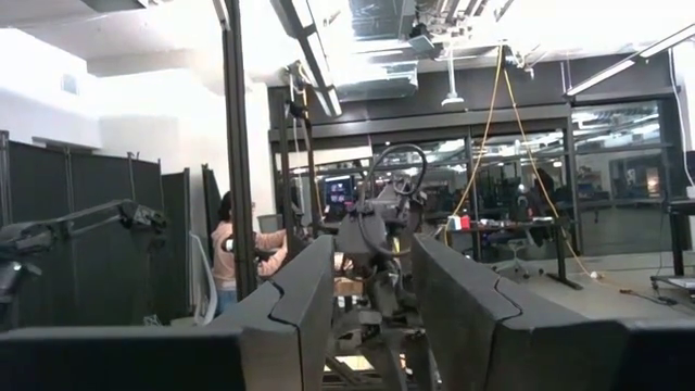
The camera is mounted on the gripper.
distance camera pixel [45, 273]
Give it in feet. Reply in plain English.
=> It's about 7.3 ft away.
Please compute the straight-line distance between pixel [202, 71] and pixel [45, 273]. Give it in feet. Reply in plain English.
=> Looks like 7.7 ft.
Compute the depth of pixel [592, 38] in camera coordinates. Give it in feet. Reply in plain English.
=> Pixel [592, 38] sits about 12.8 ft away.
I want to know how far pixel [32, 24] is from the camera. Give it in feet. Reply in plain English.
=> I'd say 9.9 ft.
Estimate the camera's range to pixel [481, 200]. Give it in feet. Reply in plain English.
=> Looks like 14.5 ft.
